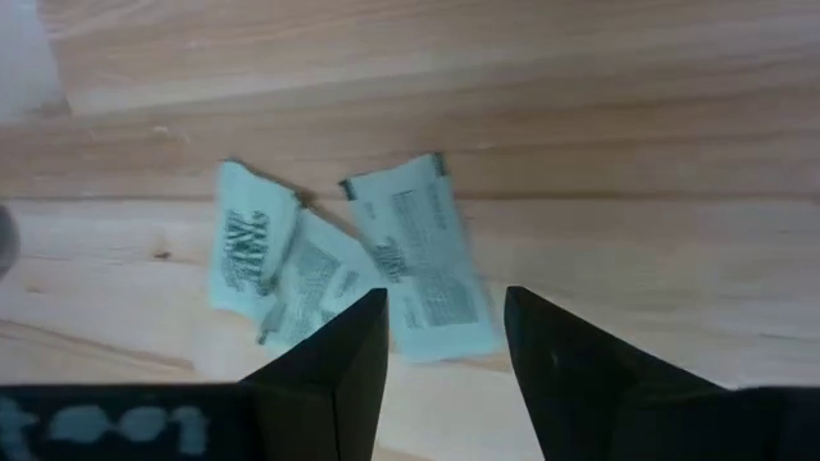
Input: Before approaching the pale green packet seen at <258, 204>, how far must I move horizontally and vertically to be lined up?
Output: left by 6.2 cm, up by 1.8 cm
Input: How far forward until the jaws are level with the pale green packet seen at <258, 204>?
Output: 3.5 cm
